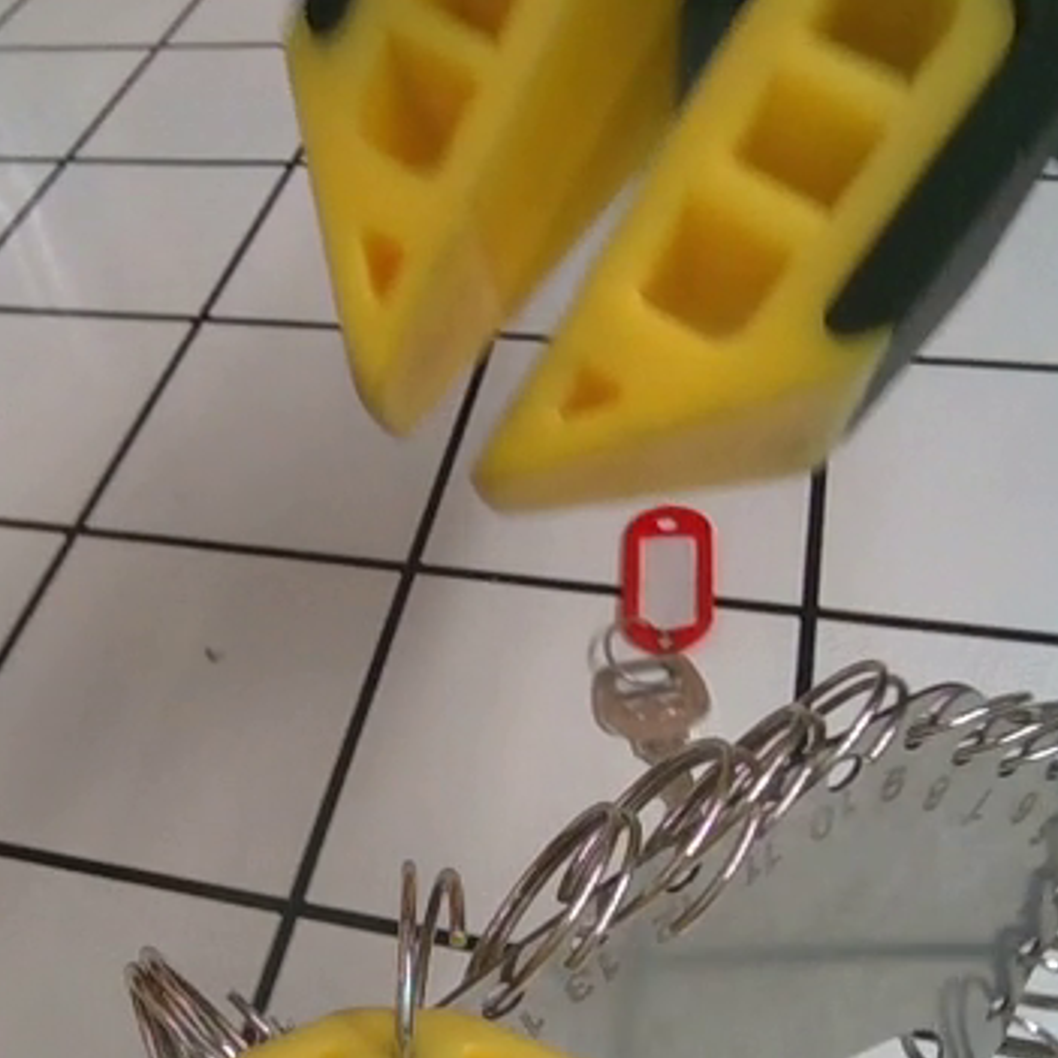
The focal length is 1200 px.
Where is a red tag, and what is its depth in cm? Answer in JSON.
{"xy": [670, 541], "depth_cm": 30.7}
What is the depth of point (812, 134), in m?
0.101
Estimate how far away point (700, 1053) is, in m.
0.124
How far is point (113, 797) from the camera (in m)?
0.282
